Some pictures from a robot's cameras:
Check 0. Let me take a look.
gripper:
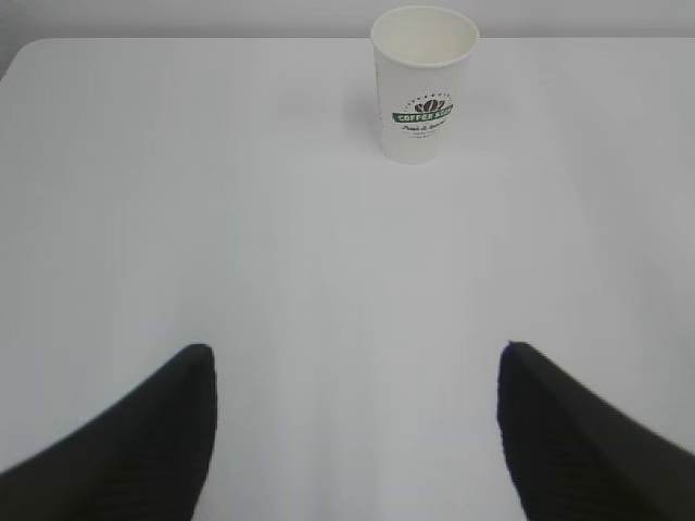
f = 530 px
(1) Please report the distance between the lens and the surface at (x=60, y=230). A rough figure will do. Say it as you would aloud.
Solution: forty-six centimetres
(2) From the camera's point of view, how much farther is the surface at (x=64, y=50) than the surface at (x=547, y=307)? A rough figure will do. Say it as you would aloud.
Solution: twenty-one centimetres
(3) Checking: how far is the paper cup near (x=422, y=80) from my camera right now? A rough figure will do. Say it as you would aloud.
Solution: forty-four centimetres
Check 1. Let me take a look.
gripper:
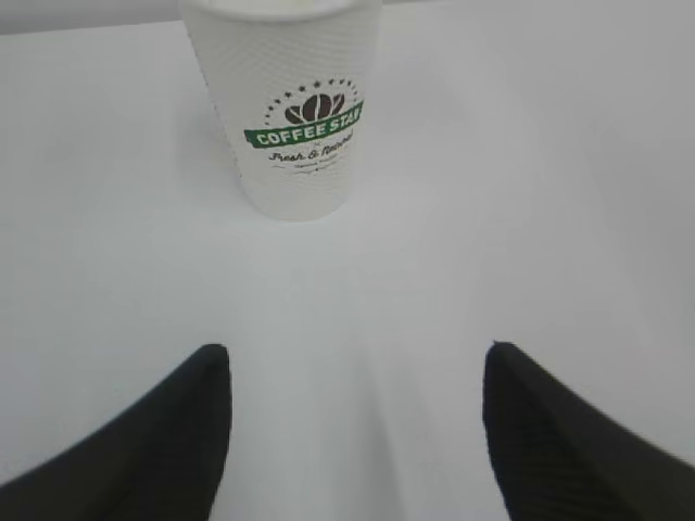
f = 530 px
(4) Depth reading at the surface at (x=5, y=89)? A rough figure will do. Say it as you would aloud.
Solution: thirty-six centimetres
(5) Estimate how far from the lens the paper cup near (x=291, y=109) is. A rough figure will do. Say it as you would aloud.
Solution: twenty-two centimetres
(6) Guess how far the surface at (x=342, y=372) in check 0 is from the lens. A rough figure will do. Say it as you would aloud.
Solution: thirty-eight centimetres
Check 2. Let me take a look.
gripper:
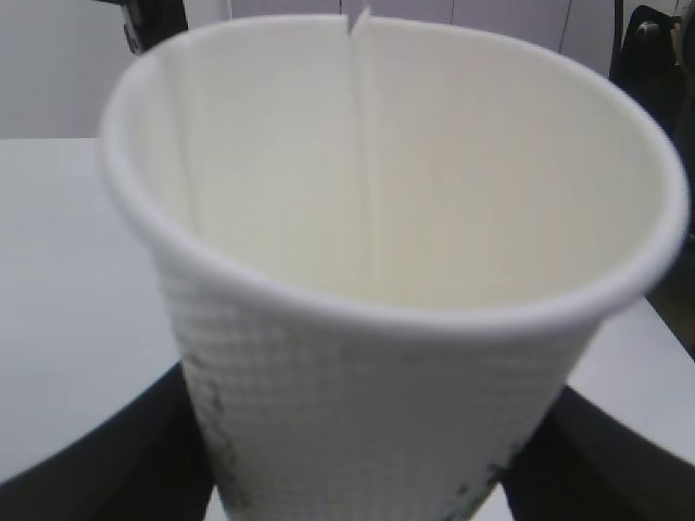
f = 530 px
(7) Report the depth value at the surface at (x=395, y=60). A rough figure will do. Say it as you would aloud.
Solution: eleven centimetres
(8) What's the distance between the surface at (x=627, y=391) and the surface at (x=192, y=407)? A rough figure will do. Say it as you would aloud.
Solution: twenty-nine centimetres
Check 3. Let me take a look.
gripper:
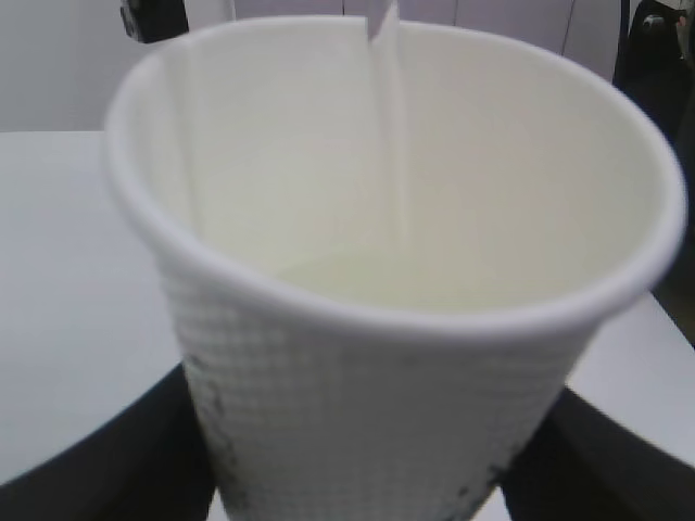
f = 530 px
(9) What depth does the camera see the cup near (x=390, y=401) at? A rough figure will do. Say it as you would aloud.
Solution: six centimetres
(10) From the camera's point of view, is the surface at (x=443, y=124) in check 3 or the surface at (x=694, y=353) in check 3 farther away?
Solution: the surface at (x=694, y=353) in check 3
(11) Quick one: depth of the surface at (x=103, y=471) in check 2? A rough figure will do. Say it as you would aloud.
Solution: seven centimetres
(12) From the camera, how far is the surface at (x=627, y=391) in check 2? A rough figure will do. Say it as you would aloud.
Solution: thirty-one centimetres
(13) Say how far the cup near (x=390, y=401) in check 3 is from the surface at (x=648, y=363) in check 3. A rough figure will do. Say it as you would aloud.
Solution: thirty-two centimetres
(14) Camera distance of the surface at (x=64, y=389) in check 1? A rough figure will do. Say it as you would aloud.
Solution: twenty-two centimetres
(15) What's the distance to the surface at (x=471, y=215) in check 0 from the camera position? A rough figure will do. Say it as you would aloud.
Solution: forty-eight centimetres
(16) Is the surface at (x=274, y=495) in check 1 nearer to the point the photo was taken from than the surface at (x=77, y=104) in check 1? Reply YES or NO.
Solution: YES
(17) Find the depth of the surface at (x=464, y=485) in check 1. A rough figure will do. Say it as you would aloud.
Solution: twenty centimetres
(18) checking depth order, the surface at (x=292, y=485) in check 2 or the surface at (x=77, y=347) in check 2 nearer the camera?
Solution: the surface at (x=292, y=485) in check 2
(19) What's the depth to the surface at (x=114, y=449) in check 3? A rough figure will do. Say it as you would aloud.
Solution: eight centimetres
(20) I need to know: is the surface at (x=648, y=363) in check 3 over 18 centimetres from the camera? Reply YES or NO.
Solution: YES
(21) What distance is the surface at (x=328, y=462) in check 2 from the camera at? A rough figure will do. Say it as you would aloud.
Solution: seven centimetres
